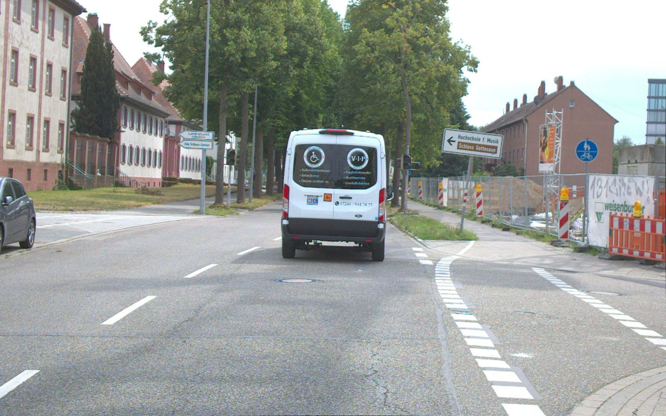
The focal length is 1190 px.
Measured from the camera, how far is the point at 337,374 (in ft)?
30.5

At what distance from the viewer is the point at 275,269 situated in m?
19.9

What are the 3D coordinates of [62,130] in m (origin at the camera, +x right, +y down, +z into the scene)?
(-16.22, -4.40, 71.78)

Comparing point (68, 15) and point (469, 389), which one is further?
point (68, 15)

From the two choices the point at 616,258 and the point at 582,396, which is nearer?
the point at 582,396

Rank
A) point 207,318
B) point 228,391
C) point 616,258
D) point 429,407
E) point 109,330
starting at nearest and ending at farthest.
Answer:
1. point 429,407
2. point 228,391
3. point 109,330
4. point 207,318
5. point 616,258

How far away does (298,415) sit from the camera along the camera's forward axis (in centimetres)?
764

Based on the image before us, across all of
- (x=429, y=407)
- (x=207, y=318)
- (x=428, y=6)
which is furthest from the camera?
(x=428, y=6)

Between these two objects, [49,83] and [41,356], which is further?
[49,83]

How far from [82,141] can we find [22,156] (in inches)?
583

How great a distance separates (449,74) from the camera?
200 ft

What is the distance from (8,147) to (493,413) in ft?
183

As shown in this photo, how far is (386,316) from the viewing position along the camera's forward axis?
43.8 ft

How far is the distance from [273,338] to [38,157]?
57.4 metres

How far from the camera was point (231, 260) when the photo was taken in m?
22.3

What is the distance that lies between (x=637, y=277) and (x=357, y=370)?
15.2 m

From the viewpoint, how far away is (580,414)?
8060 mm

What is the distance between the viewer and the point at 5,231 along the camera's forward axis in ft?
70.5

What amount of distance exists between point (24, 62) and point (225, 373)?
57.3 m

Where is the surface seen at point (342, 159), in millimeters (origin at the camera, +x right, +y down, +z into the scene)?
(210, -807, 21722)

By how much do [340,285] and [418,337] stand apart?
5.58 metres

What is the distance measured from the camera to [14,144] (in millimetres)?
61581

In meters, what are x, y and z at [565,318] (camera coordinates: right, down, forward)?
(2.77, 1.34, 14.03)
